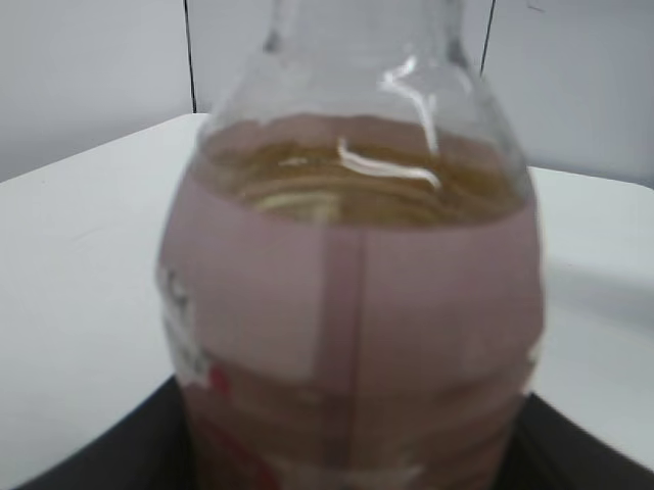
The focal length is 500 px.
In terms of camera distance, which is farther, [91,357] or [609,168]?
[609,168]

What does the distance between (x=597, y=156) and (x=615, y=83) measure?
7.6 cm

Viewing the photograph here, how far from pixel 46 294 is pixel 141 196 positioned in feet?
0.495

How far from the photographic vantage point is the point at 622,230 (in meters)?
0.422

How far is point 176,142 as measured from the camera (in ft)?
1.906

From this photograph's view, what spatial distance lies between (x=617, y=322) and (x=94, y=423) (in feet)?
0.978

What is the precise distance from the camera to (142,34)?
0.609 m

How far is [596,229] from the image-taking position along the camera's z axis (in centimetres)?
42.2

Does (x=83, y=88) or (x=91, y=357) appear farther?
(x=83, y=88)

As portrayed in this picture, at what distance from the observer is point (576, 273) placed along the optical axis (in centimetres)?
36.1

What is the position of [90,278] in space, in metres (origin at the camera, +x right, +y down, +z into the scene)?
(-0.156, 0.033, 0.333)

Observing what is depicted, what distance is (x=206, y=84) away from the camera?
685 millimetres

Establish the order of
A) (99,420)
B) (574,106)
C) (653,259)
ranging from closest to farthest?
(99,420) → (653,259) → (574,106)

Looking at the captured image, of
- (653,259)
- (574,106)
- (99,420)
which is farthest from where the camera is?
(574,106)

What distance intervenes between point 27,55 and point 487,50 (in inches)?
18.36

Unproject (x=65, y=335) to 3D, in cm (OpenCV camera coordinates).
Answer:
(-14.5, 6.0, 28.2)

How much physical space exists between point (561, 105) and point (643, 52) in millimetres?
83

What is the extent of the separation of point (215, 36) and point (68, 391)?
0.518m

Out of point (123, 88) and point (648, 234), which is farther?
point (123, 88)

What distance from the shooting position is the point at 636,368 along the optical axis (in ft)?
0.912

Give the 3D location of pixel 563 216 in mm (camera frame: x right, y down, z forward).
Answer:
(205, -10, 440)

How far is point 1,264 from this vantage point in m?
0.340

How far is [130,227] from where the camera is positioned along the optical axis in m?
0.398
